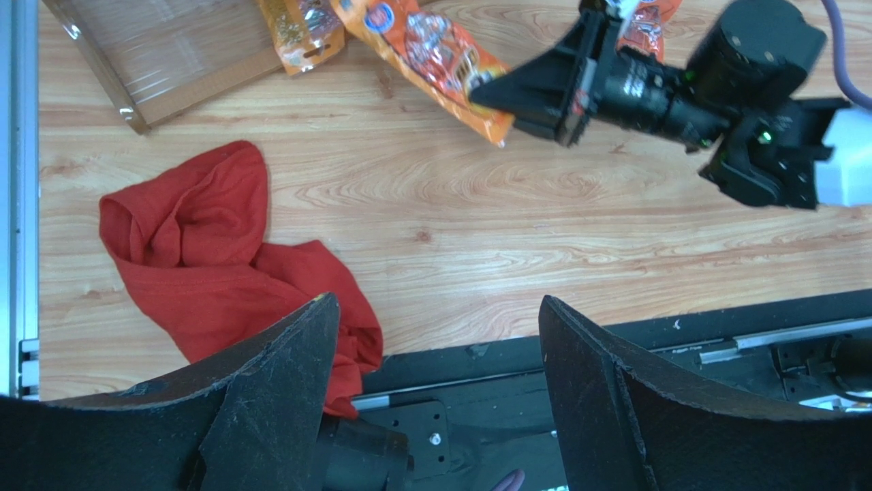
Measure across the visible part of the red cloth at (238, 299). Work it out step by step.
Actual span ≈ 14.7 cm
Opposite edges: (177, 346), (318, 240)
Span in the image = √((318 - 177)² + (346 - 240)²) = 176 px
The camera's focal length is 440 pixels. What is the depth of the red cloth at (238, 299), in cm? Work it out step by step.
Depth = focal length · actual span / span in the image = 440 · 14.7 / 176 = 36.8 cm
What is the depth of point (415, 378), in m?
0.447
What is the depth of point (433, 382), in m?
0.451
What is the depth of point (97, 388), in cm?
38.2
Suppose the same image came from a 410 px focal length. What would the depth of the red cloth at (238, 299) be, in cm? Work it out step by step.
Depth = focal length · actual span / span in the image = 410 · 14.7 / 176 = 34.2 cm
